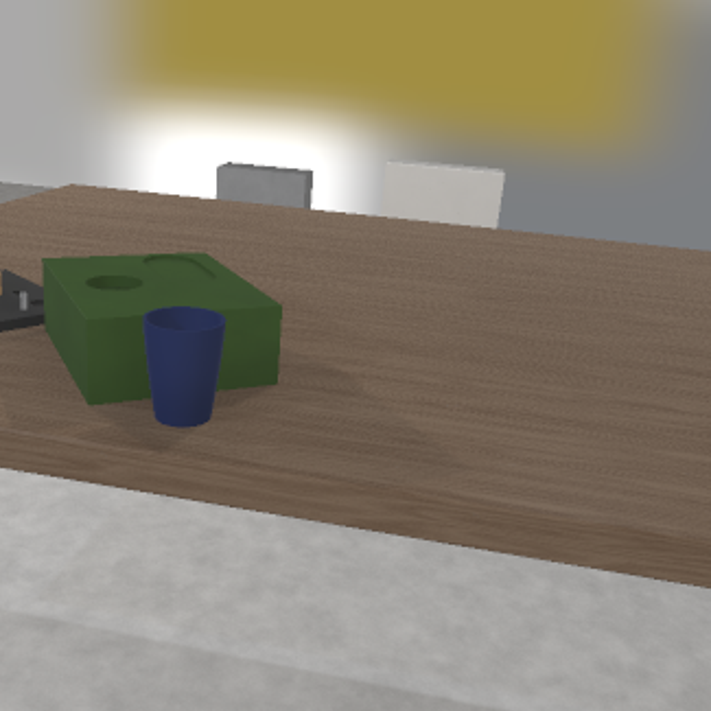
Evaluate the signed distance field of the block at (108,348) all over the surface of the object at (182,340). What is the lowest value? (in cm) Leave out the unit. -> 0.8
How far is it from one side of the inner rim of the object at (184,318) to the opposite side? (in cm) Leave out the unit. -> 5.0
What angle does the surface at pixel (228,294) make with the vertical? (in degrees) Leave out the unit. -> 90
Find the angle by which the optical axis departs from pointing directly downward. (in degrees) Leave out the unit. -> 71
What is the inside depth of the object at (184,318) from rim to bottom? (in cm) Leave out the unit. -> 6.7
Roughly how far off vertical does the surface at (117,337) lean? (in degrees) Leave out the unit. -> 0
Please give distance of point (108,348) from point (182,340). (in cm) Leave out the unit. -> 7.2
